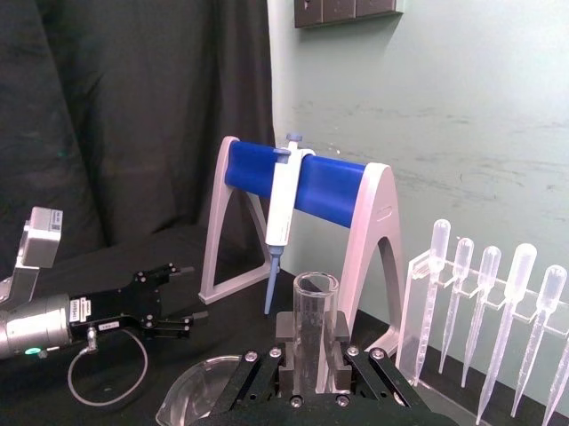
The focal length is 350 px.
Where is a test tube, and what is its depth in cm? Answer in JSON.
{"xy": [318, 332], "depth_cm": 14.1}
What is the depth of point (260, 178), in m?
0.495
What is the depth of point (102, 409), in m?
0.411
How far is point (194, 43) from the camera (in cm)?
79.9
